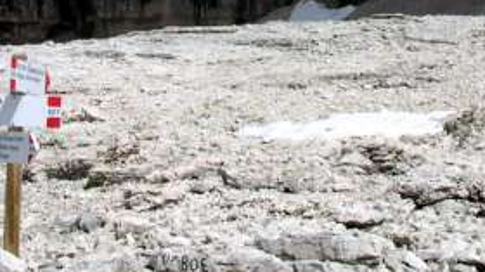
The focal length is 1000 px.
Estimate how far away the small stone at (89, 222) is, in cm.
822.3
